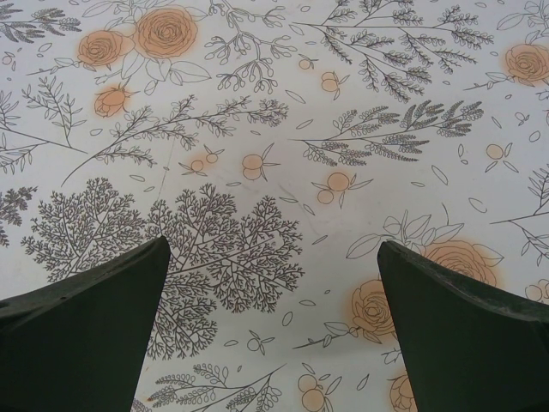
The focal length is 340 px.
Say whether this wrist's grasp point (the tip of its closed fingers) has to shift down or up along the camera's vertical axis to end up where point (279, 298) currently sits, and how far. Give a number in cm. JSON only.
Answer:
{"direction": "down", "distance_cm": 2.7}

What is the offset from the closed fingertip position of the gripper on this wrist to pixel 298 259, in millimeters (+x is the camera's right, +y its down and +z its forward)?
(13, 9, 22)

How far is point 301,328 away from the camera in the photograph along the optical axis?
0.162 m

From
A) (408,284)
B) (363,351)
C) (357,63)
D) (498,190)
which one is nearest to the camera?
(408,284)

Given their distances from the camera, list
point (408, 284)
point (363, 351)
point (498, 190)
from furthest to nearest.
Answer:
point (498, 190) → point (363, 351) → point (408, 284)

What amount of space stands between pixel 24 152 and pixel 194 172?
0.098 m

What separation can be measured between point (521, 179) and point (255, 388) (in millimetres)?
176

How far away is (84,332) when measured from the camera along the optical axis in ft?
0.284

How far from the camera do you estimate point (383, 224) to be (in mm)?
175

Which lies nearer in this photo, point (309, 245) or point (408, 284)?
point (408, 284)

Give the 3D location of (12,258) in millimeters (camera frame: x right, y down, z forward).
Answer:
(-136, 28, 173)

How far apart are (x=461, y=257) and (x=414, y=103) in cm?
9.0

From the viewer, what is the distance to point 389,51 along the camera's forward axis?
0.204 metres

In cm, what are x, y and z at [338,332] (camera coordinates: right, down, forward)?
(3.0, 6.2, 16.2)

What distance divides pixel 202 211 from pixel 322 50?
122mm

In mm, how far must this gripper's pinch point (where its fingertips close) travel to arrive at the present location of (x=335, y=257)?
40

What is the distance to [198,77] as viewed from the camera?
0.656 feet

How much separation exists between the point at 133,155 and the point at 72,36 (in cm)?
9.4

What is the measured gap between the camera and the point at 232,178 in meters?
0.183

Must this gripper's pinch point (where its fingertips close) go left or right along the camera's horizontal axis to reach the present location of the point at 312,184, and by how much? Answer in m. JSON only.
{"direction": "right", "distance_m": 0.021}

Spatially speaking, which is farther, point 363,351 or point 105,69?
point 105,69

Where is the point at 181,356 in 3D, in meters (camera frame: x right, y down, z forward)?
(-0.045, 0.072, 0.159)

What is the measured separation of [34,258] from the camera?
6.79 inches

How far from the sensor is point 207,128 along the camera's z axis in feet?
0.627

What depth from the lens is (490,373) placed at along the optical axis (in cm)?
7.1

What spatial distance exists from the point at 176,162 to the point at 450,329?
151 mm

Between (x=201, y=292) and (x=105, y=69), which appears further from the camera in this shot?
(x=105, y=69)
